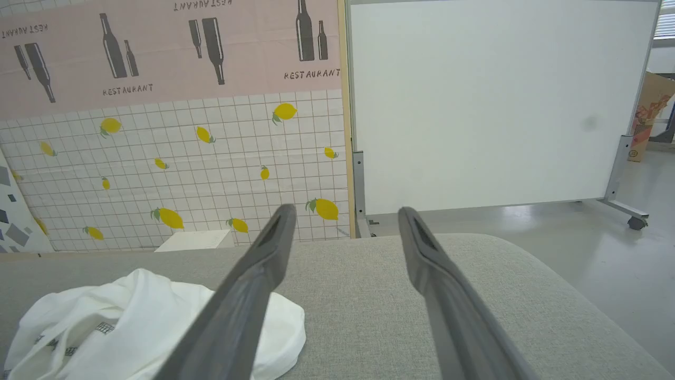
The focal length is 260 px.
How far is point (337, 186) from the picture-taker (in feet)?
3.00

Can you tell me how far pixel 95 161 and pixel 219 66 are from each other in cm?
57.7

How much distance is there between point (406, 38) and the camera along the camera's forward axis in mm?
907

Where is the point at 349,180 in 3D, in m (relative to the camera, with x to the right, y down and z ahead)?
(0.045, -0.030, 0.908)

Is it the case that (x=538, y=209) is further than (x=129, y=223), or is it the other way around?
(x=538, y=209)

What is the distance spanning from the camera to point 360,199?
1.11 m

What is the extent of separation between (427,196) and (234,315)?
3.721 ft

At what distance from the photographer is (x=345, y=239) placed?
18.45 inches

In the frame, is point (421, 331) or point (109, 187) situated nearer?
point (421, 331)

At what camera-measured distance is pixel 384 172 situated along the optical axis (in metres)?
1.08

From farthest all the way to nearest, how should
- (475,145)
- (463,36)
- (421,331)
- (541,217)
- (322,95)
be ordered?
(541,217) > (475,145) > (463,36) > (322,95) > (421,331)

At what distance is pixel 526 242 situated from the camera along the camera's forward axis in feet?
3.32

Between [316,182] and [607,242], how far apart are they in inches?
44.29

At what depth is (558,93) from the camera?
0.97m

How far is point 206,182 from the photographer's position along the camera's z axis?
3.010 ft

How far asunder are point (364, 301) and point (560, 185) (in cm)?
123.0

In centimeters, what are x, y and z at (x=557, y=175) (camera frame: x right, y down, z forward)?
(93.9, -5.7, 108.5)
